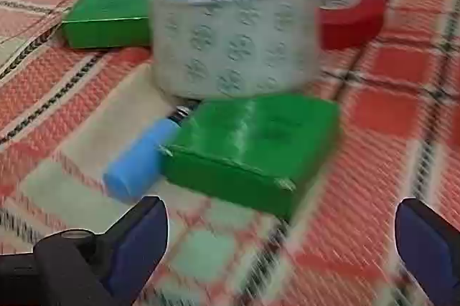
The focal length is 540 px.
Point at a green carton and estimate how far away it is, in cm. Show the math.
Pixel: (257, 154)
Endpoints: (184, 122), (321, 164)
Apparent span = √((321 − 184)² + (164 − 122)²) = 143 px
Actual span ≈ 6.0 cm
Distance from the camera = focal length × actual span ÷ apparent span = 540 × 6.0 ÷ 143 = 22.7 cm
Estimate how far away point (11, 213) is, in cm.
19.6
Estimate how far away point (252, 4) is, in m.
0.231
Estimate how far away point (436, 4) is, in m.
0.351
